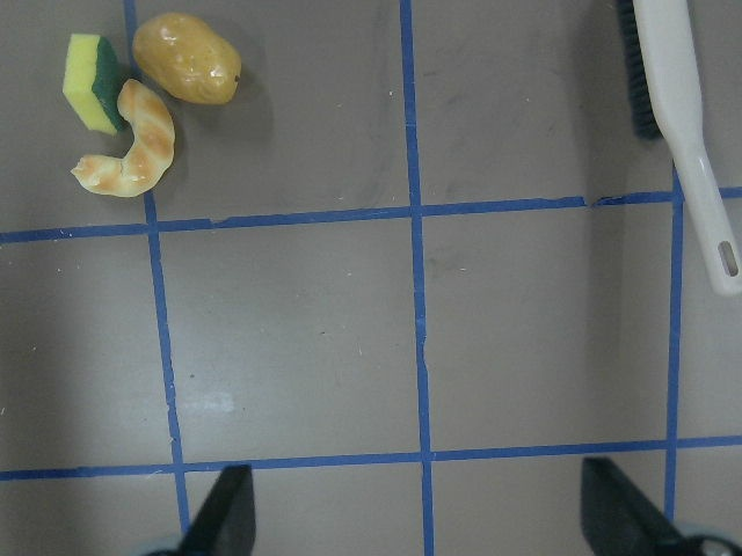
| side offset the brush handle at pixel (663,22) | Right: 21 cm. |
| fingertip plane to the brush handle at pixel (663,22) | 28 cm. |
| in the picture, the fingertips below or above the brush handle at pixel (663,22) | Below. |
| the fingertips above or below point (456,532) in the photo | Above. |
